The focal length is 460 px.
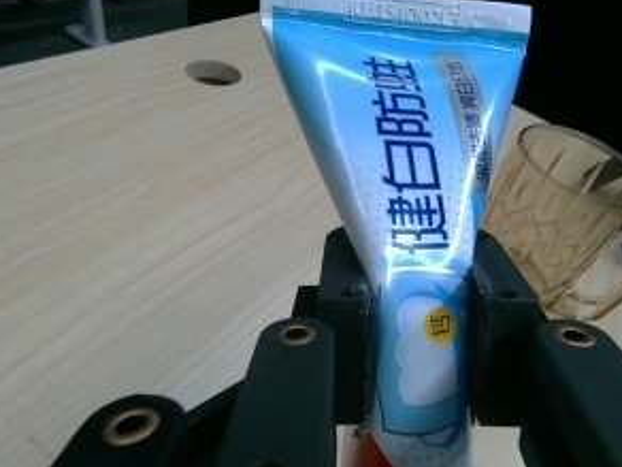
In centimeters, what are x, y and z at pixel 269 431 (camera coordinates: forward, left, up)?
(5.4, 0.5, -2.3)

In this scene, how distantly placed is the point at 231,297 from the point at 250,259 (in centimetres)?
3.1

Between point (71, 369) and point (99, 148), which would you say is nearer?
point (71, 369)

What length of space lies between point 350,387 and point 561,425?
3.5 centimetres

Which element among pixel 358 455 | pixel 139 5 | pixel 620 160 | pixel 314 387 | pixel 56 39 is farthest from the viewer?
pixel 139 5

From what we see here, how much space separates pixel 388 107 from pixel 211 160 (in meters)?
0.27

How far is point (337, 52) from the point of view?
90mm

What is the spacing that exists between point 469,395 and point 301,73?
0.07 meters

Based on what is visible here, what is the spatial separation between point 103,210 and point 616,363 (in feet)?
0.94

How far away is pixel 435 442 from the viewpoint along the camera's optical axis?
8.1 centimetres

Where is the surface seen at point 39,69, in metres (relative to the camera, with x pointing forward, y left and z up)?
(0.385, 0.210, 0.128)

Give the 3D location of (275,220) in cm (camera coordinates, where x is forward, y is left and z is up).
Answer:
(31.2, 2.2, 0.9)

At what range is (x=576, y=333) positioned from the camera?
0.07 meters

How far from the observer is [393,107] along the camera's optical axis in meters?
0.09

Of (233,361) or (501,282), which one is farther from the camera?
(233,361)

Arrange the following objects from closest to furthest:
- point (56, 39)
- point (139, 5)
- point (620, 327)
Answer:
point (620, 327) < point (56, 39) < point (139, 5)

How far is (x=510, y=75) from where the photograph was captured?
0.301 feet

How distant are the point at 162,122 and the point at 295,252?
0.16m

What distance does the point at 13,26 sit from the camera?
5.539 ft

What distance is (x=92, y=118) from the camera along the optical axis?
13.94 inches

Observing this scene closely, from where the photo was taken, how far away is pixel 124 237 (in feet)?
0.92

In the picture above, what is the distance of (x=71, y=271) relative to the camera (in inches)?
10.16

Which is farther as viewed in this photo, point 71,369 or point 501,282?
point 71,369
